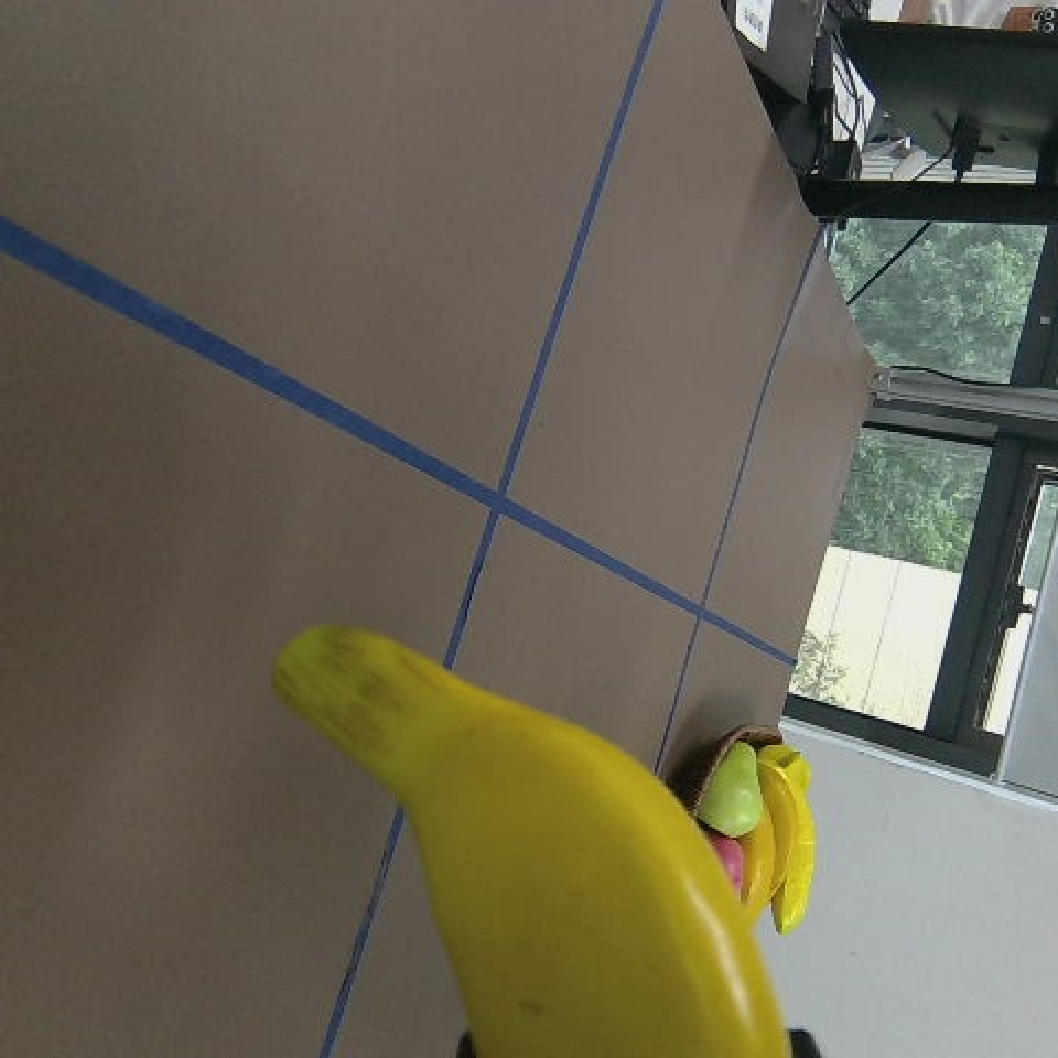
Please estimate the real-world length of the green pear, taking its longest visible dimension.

7.8 cm

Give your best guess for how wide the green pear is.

5.4 cm

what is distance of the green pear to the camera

94.7 cm

